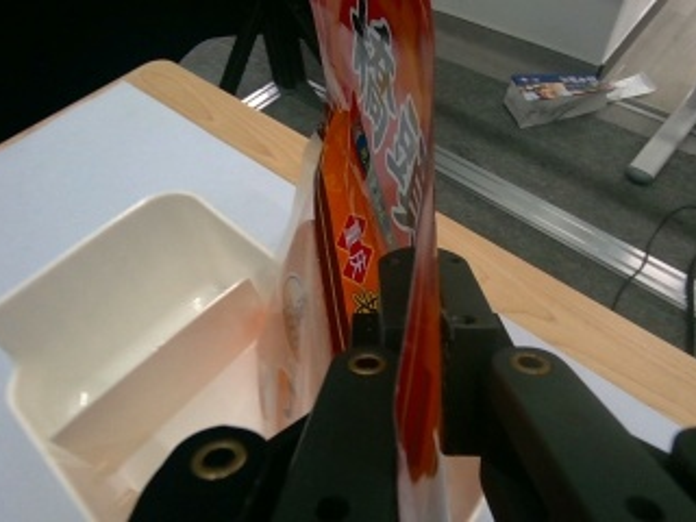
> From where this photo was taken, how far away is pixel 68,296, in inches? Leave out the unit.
10.6
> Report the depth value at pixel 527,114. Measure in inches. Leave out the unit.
53.7
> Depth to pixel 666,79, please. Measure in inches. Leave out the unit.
58.3
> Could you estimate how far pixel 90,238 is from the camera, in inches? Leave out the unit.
10.4
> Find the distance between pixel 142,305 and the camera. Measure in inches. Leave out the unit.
12.2
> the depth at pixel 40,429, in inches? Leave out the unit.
10.1
